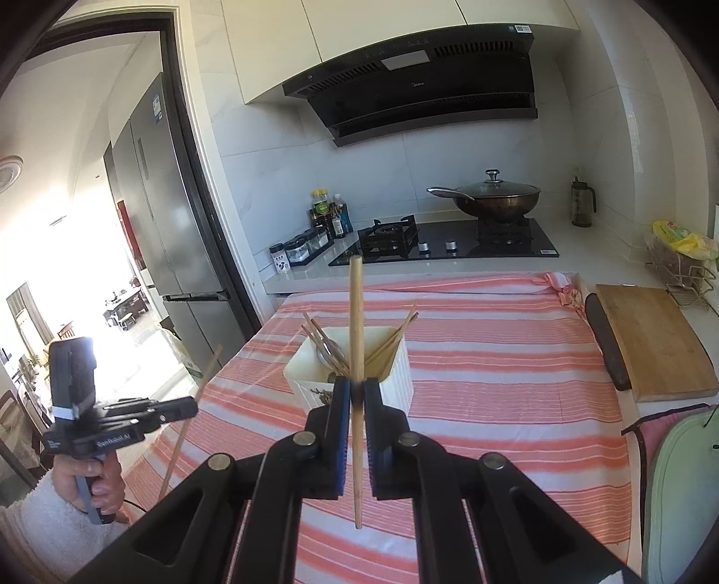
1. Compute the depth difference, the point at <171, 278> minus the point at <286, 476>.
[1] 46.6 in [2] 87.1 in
[1]
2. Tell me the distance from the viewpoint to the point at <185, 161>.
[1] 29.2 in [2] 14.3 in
[1]
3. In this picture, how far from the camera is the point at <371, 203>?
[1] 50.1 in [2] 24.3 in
[1]
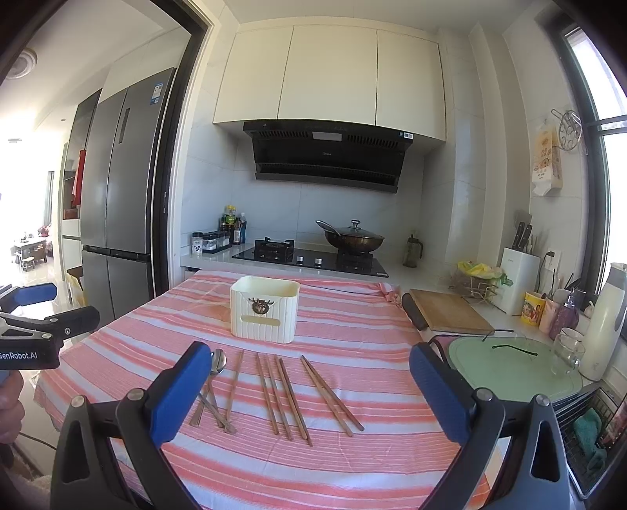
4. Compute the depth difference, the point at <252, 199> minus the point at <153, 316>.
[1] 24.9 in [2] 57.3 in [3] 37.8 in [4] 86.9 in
[3]
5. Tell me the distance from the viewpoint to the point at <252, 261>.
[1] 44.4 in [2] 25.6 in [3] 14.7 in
[1]
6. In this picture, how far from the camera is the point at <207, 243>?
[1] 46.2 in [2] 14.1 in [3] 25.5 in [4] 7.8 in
[1]
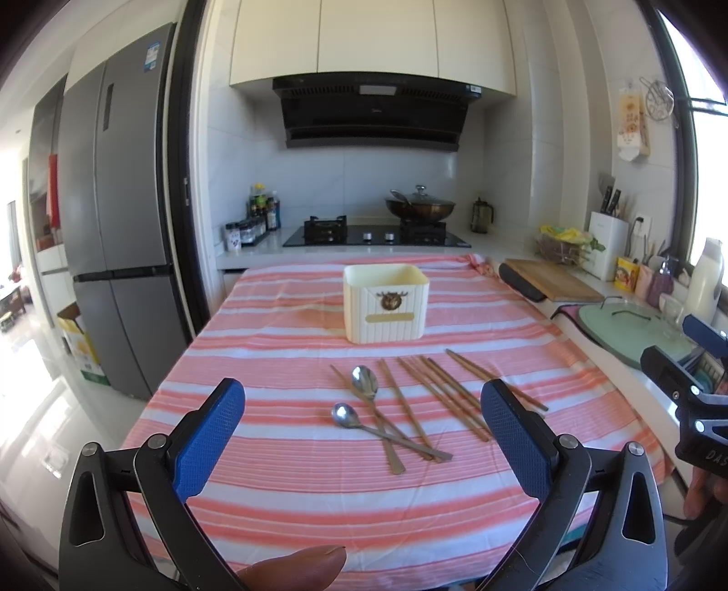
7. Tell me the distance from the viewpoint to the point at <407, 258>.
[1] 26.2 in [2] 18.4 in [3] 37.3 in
[3]
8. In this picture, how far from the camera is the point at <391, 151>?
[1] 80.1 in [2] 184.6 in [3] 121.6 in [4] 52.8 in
[4]
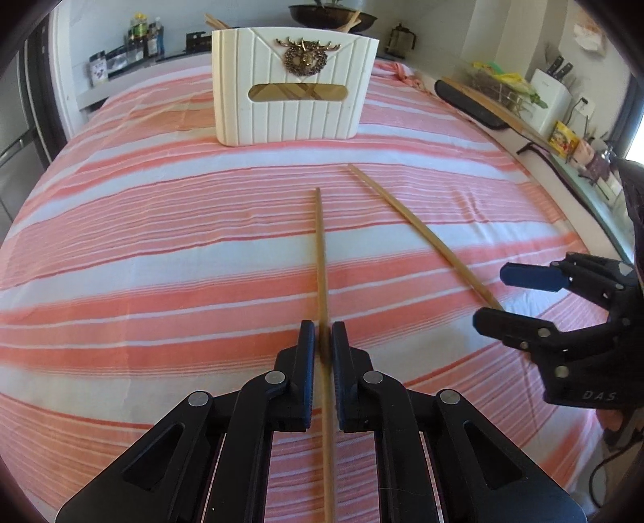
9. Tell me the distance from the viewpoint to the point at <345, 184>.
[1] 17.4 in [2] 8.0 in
[2]
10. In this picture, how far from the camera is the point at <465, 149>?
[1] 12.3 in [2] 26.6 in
[1]
